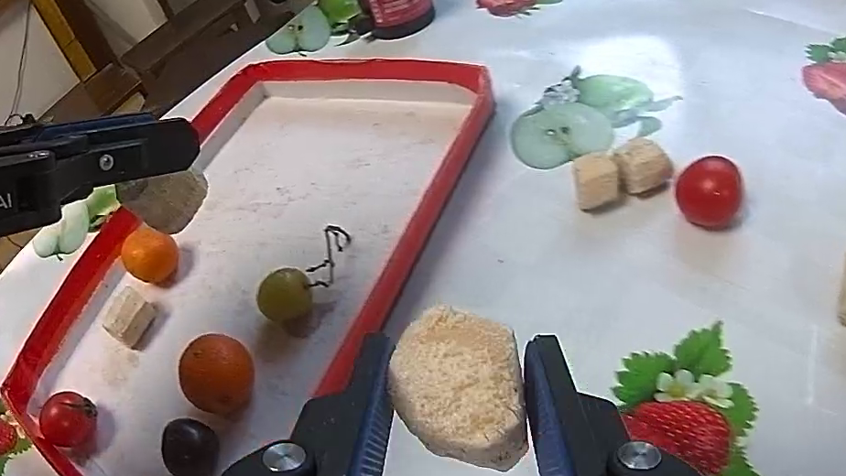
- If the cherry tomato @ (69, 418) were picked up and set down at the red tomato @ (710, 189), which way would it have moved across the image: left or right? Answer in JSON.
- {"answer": "right"}
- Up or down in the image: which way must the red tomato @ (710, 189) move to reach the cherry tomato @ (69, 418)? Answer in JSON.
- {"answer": "down"}
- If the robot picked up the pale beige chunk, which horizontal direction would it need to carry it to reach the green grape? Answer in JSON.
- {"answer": "left"}
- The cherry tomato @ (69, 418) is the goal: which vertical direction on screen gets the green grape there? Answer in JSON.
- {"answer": "down"}
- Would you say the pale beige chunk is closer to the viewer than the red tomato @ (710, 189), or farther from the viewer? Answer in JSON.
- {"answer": "closer"}
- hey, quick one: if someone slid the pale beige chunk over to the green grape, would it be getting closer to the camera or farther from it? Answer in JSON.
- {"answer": "farther"}
